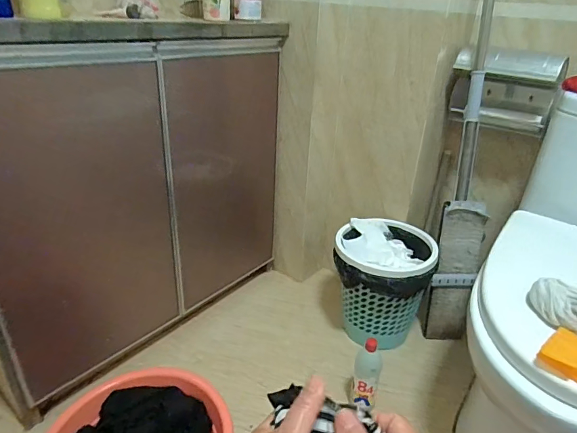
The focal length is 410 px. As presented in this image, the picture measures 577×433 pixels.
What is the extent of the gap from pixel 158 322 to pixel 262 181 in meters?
0.495

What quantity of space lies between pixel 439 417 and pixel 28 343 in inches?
36.64

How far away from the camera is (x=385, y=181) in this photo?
118.4 centimetres

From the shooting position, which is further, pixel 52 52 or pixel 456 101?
pixel 456 101

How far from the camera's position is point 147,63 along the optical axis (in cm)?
83.4

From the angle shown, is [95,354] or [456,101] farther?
[456,101]

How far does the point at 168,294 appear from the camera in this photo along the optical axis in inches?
42.00

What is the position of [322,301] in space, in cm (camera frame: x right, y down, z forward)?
(11.3, 27.9, 133.2)

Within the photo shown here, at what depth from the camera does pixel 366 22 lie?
1.024 meters

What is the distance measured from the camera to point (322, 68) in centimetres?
106.8

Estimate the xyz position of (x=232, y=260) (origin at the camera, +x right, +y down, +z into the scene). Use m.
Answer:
(-0.176, 0.140, 1.310)

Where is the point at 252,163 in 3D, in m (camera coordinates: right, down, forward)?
(-0.105, -0.159, 1.224)

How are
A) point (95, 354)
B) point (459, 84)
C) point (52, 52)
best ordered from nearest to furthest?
point (52, 52) < point (95, 354) < point (459, 84)

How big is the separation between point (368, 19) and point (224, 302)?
0.908 metres

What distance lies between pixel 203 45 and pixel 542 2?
0.823m

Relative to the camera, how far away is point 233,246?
51.06 inches

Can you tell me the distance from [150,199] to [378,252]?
57.9 centimetres

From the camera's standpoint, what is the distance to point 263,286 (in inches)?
53.19

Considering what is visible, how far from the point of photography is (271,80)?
1110 millimetres

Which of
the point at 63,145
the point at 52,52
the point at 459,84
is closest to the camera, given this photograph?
the point at 52,52

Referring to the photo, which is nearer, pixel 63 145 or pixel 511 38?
pixel 63 145

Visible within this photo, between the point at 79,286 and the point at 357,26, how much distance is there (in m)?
0.919

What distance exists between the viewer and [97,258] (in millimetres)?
935
